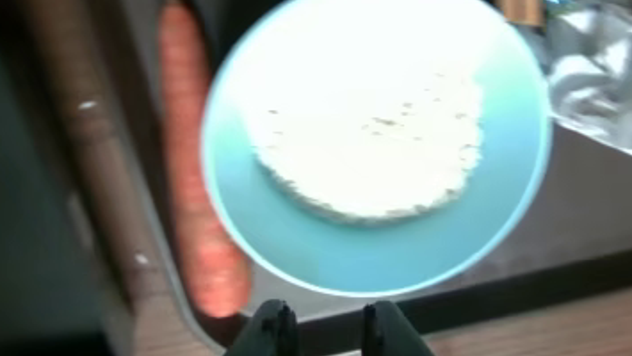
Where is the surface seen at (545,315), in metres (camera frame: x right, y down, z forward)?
(0.120, 0.071, 0.306)

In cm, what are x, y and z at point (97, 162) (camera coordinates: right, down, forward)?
(-9.2, -0.7, 24.4)

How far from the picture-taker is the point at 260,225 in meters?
0.222

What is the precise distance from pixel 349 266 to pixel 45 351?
0.157 meters

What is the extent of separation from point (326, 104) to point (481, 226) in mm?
77

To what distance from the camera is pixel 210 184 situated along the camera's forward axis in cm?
19.7

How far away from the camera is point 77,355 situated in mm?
284

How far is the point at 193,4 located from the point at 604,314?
0.259 meters

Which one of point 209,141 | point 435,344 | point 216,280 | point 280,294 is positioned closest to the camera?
point 209,141

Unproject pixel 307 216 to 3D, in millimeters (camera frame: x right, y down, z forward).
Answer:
(-4, 16, 245)

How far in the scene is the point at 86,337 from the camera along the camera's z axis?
0.920ft

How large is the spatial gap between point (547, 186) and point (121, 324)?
0.203 meters

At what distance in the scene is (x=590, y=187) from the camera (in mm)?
269

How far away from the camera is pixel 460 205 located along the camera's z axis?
0.237m

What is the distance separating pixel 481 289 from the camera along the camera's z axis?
286 millimetres

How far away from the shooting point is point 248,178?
227mm

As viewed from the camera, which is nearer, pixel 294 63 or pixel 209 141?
pixel 209 141

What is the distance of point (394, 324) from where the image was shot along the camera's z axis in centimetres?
8.7

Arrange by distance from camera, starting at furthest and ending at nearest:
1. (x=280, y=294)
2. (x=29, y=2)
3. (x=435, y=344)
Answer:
(x=435, y=344)
(x=280, y=294)
(x=29, y=2)

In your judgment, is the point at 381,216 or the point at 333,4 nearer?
the point at 333,4

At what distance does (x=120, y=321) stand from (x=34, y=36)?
0.128 meters

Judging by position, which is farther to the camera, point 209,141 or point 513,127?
point 513,127

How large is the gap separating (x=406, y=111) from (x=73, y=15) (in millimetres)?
133
